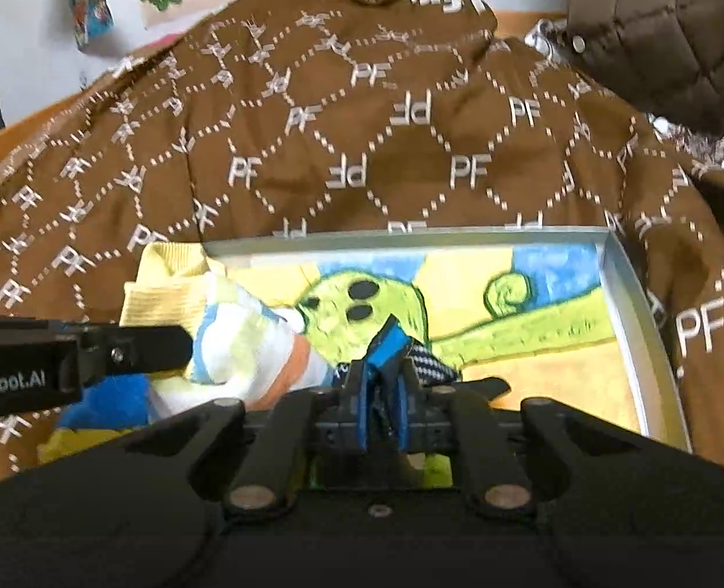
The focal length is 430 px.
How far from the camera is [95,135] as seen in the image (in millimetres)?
429

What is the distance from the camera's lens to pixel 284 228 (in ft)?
1.180

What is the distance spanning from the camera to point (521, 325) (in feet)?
1.023

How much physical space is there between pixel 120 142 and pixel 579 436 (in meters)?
0.505

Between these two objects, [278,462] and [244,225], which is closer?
[278,462]

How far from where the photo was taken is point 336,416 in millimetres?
96

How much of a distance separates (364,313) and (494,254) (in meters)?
0.118

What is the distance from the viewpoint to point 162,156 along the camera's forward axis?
15.60 inches

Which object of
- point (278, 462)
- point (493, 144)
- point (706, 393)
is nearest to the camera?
point (278, 462)

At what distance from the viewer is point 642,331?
25.3cm

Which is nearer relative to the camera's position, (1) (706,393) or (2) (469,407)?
(2) (469,407)

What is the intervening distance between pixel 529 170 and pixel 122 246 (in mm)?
377

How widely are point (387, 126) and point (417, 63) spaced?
128 millimetres

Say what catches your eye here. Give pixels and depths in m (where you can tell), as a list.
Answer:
- brown quilt (386, 149): 0.346 m
- shallow tray (626, 318)

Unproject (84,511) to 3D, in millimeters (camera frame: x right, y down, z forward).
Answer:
(-42, 32, 48)

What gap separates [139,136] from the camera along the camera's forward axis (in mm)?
414

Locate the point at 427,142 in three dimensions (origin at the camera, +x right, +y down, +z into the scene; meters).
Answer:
(0.054, -0.127, 0.343)

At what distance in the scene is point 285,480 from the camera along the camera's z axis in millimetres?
62
